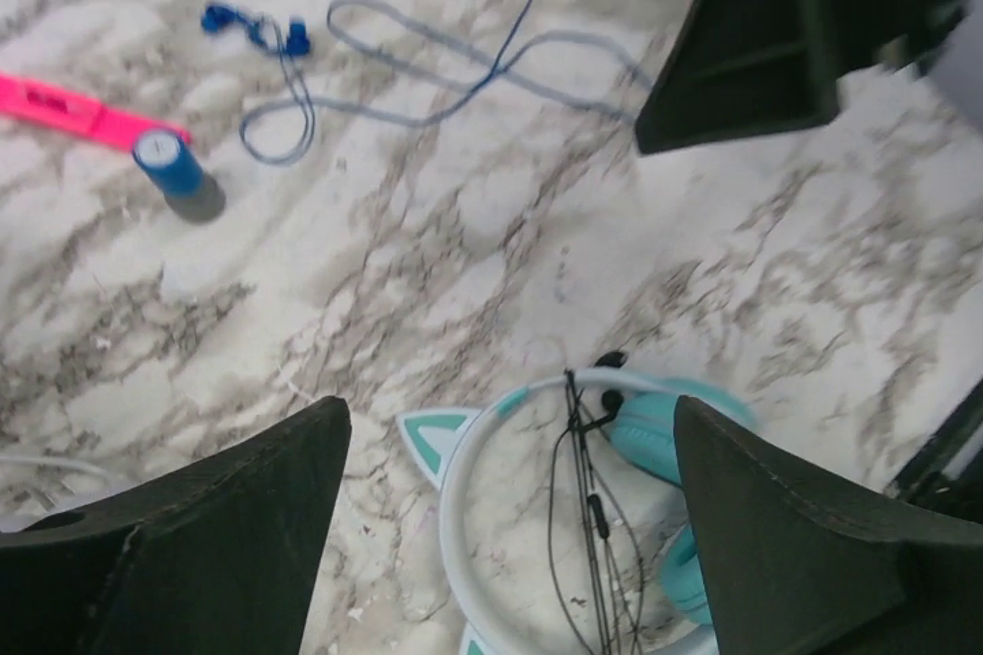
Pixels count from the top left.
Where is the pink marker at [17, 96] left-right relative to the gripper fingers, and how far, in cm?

Left 32.6 cm

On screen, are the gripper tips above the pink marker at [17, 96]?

No

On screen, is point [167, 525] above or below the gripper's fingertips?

Below

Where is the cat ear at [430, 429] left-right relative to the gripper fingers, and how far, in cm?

Left 5.7 cm

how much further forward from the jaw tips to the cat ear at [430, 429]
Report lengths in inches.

About 4.0 in

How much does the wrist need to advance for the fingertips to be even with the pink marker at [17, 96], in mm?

About 279 mm

